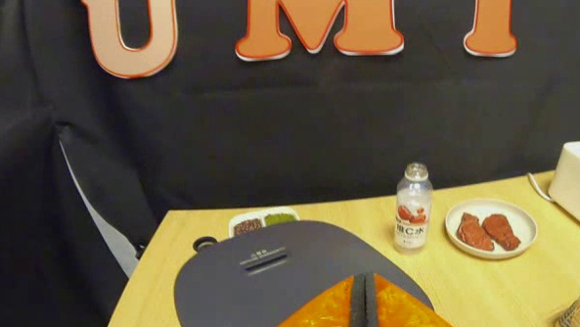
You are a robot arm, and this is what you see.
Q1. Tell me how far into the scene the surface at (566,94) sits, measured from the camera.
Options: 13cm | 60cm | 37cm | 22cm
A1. 60cm

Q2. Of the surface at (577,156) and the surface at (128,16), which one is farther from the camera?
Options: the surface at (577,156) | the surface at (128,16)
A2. the surface at (128,16)

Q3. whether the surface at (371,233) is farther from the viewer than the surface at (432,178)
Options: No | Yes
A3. No

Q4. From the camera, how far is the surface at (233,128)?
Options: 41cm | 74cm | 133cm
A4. 74cm

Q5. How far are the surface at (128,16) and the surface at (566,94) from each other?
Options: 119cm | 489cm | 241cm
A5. 119cm

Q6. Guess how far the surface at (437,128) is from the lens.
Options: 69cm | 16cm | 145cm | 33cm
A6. 69cm

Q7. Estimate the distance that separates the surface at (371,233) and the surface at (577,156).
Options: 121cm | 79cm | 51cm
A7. 51cm

